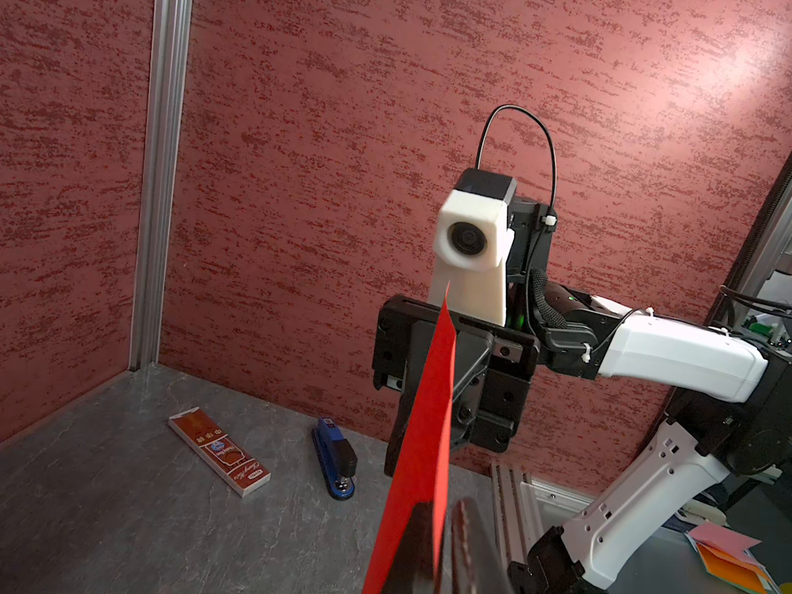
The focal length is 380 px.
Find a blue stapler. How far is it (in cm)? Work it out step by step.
Position in the image: (337, 457)
Endpoints: (325, 418), (349, 497)
Size in the image = sqrt((349 - 325)**2 + (497 - 418)**2) = 83 px
Physical size ~ 13.6 cm
Depth = focal length * physical size / size in the image = 380 * 13.6 / 83 = 62.3 cm
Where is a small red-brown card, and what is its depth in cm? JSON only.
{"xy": [197, 429], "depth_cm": 63.1}
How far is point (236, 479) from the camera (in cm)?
57.2
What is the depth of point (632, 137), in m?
0.638
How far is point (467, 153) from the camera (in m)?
0.653
